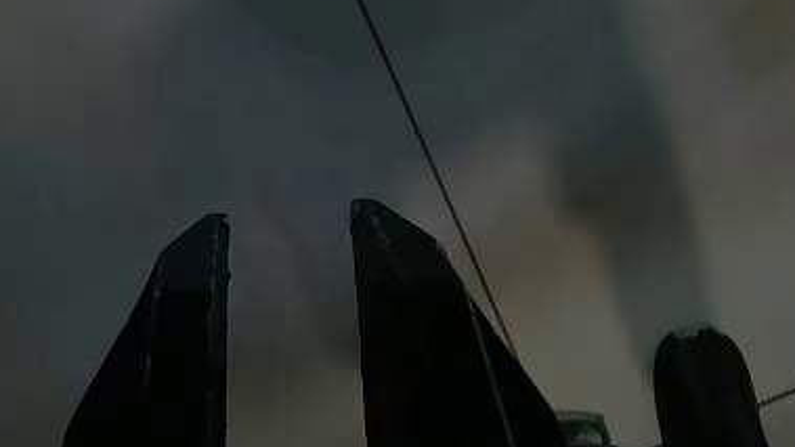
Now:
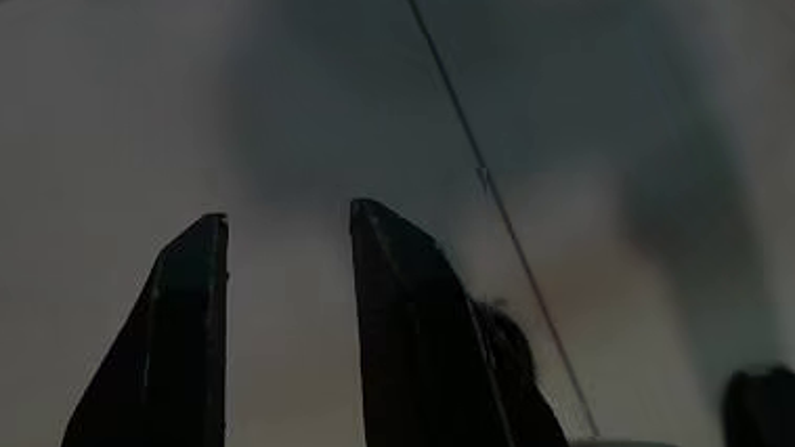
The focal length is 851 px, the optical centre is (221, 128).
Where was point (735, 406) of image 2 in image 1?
[666, 369]
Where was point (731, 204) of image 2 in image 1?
[662, 171]
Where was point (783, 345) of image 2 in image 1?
[713, 307]
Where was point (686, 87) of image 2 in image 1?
[619, 56]
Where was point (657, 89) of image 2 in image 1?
[591, 59]
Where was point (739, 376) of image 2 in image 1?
[669, 339]
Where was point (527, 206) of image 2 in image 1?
[465, 179]
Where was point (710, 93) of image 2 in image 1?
[641, 62]
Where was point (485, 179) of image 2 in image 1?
[423, 152]
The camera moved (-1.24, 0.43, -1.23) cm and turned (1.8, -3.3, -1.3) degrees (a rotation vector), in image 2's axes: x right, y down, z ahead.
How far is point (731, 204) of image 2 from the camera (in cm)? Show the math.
In image 1: (662, 171)
Lens distortion: small
Without the rotation = (662, 171) rotated by (-1.8, 3.3, 1.3) degrees = (726, 211)
Disparity in y = 211 - 204 = 7 px, too small to triangulate
Depth by eye ≈ 66.2 cm
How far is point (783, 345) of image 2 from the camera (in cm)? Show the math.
In image 1: (713, 307)
Lens distortion: too large to triangulate
Depth by eye ≈ 64.1 cm
